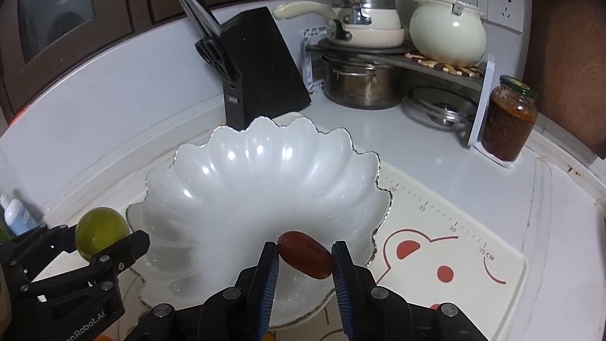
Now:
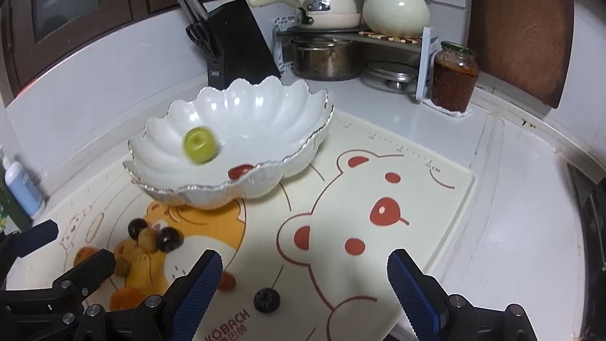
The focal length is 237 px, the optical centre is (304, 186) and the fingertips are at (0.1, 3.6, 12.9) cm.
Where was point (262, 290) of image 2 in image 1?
out of view
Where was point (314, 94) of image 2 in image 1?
[361, 155]
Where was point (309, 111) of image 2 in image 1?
[353, 176]
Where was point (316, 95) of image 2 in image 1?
[362, 157]
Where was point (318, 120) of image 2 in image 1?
[368, 195]
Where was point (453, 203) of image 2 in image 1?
[503, 303]
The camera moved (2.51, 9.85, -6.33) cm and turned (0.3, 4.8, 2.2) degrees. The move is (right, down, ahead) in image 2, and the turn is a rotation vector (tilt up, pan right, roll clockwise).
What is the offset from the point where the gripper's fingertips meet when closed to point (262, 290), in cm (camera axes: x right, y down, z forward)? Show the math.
Same point in image 1: out of view, so can't triangulate
Depth ≈ 17.4 cm
Right of the camera ≈ -3.3 cm
Down from the camera ≈ 8.3 cm
Offset = (right, down, depth) - fingertips = (-3.3, 8.3, 17.4) - (0.1, 3.6, 12.9) = (-3.4, 4.7, 4.5) cm
Would the fingertips close on that exact spot? no
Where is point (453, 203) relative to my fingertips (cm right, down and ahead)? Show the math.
Same point in image 1: (503, 303)
Lens distortion: too large to triangulate
Depth ≈ 24.1 cm
Right of the camera ≈ 17.7 cm
Down from the camera ≈ 2.1 cm
Offset = (right, down, depth) - fingertips = (17.7, 2.1, 24.1) - (0.1, 3.6, 12.9) = (17.6, -1.5, 11.2) cm
Would the fingertips close on that exact spot? no
